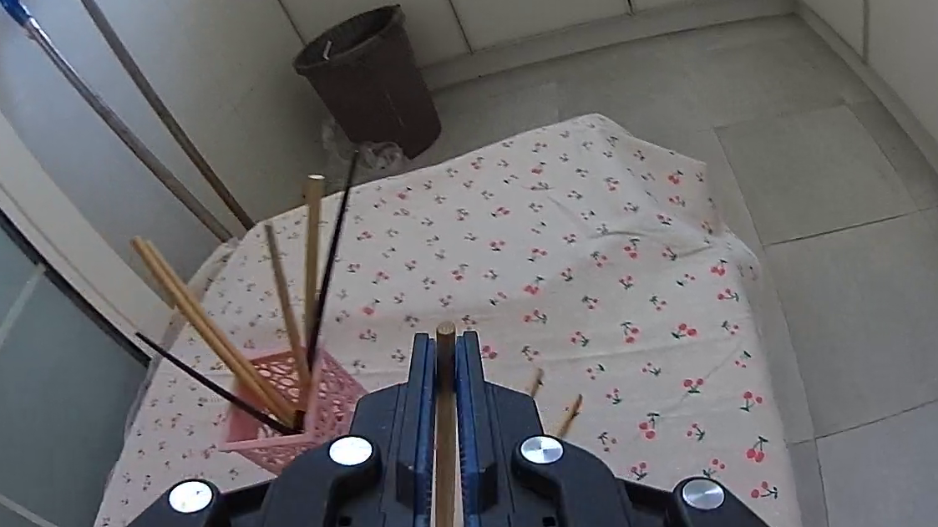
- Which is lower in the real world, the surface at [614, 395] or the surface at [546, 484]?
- the surface at [614, 395]
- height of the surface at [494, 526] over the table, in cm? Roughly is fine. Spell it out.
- twenty-five centimetres
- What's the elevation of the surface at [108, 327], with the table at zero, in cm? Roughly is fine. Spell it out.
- six centimetres
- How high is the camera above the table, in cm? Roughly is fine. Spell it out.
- thirty-three centimetres
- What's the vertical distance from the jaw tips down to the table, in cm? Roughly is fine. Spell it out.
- twenty-two centimetres
